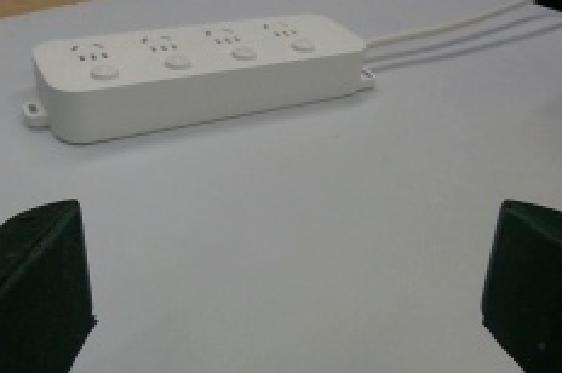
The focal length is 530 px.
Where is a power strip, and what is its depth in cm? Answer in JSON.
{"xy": [202, 73], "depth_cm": 29.2}
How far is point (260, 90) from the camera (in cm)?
31.7
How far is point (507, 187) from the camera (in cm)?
29.2
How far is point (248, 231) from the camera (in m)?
0.247
